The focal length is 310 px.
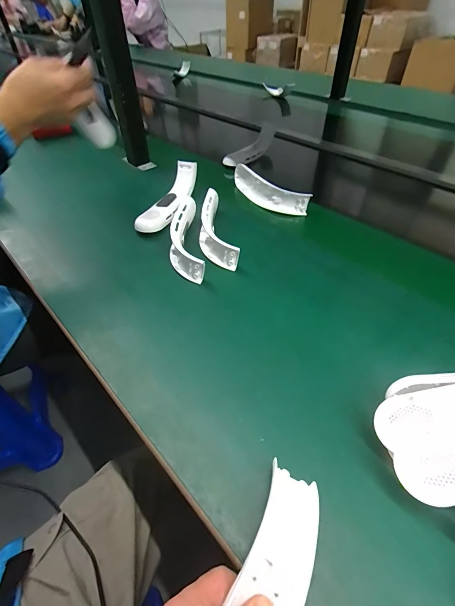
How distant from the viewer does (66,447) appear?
3.505 feet

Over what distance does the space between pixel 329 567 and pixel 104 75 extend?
857 mm

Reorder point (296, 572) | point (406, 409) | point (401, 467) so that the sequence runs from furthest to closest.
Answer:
point (406, 409), point (401, 467), point (296, 572)

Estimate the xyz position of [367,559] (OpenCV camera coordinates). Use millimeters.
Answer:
(111, 204, 249)

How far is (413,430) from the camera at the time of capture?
278mm

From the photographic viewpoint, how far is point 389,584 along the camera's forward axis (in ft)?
0.78

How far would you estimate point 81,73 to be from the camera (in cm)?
46.9

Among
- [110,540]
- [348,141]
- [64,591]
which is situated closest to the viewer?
[64,591]

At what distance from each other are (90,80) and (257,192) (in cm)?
35.6

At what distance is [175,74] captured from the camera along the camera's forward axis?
5.614 feet

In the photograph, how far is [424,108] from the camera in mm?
1355

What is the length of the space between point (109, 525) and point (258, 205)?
0.64 m

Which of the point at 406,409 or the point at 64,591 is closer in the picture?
the point at 406,409

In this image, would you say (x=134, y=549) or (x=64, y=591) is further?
(x=134, y=549)

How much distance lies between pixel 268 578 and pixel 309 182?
128.3 centimetres

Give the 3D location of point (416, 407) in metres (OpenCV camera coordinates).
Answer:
(0.173, 0.096, 0.287)

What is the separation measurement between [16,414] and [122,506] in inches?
24.29

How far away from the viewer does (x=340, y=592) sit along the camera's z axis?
0.765ft

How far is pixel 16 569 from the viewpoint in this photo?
39.5cm

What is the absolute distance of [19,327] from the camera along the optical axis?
0.71 metres

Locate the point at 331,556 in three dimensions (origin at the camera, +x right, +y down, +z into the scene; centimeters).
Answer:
(8.3, 20.2, 24.8)

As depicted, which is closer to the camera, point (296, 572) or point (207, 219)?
point (296, 572)

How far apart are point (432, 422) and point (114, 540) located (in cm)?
47.8
